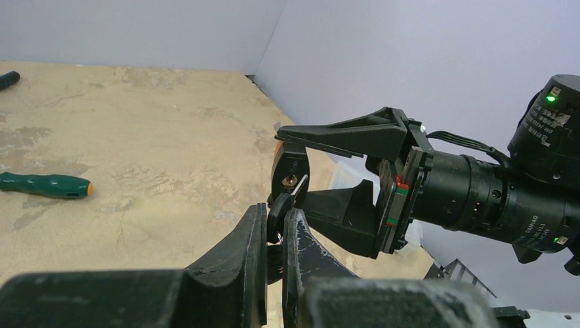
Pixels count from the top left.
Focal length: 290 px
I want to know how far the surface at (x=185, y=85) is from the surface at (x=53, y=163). approx 0.35 metres
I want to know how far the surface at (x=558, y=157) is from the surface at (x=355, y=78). approx 0.56 metres
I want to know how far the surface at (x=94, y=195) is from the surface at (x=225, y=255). approx 0.38 metres
